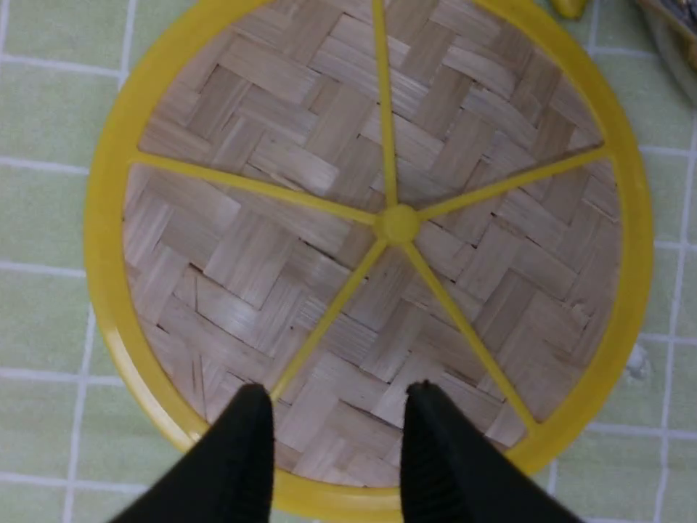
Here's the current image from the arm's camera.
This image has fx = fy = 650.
The range from the camera to the point at <482, 112> is 246 millimetres.
As far as I can tell, the point at <674, 81> is 284 millimetres from the camera.
Of the point at <149, 388> and the point at <583, 41>, the lower depth value goes to the point at <149, 388>.
The point at <583, 414> sits 255 millimetres from the camera.
Measured from the camera, the point at <85, 40> is 251 millimetres away.
The distance from the camera to the point at <383, 58> comes out to 245 millimetres.
